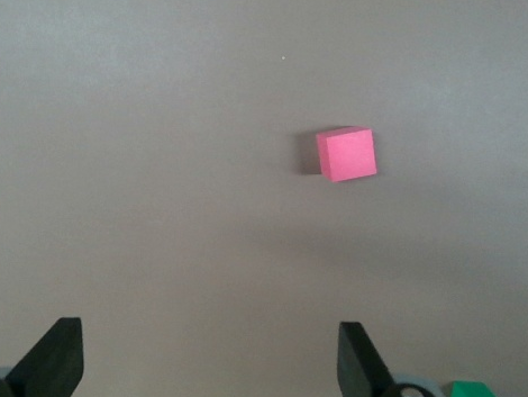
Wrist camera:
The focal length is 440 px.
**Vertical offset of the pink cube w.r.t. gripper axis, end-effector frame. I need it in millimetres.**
The up/down move of the end effector in its own frame that lines it up with the pink cube is 69 millimeters up.

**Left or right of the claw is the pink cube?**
To grasp the pink cube, the jaws have to slide right.

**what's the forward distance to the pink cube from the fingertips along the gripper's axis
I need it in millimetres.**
Along where the gripper points, the separation between its tips and the pink cube is 404 millimeters.

